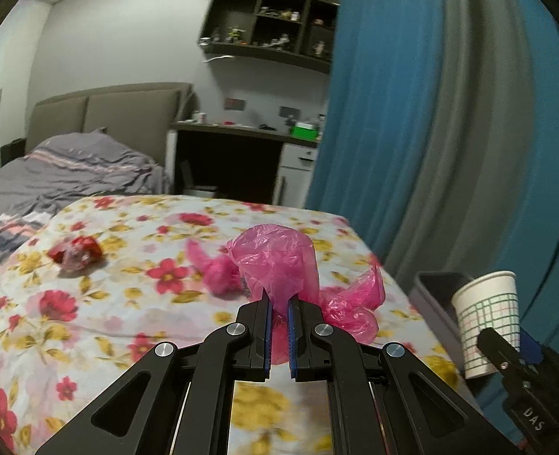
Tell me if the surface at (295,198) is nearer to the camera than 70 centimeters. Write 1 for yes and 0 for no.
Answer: 0
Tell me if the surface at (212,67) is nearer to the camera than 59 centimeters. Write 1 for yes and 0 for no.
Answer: 0
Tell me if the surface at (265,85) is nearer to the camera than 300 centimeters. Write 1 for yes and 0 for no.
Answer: 1
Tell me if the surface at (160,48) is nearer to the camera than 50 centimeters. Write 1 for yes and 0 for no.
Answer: 0
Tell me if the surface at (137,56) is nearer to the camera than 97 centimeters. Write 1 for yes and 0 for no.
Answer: 0
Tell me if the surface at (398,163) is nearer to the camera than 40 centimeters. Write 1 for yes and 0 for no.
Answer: 0
